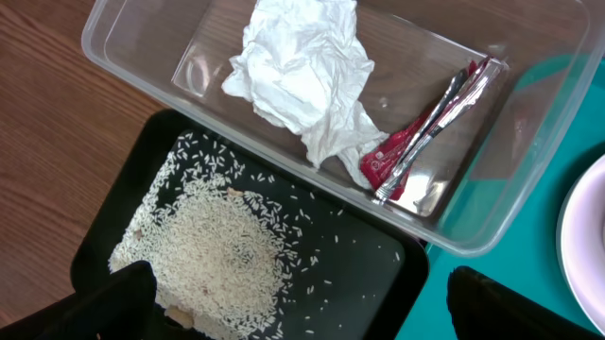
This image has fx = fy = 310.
| the black tray @ (362, 269) horizontal side vs hand | Right. |
| pre-approach gripper alignment for the white paper tissue @ (303, 66) | Right 0.1cm / up 3.6cm. |
| approach-axis distance from the fingertips to the white paper tissue @ (303, 66) | 20.9cm. |
| fingertip approach distance the black tray @ (362, 269) | 14.0cm. |
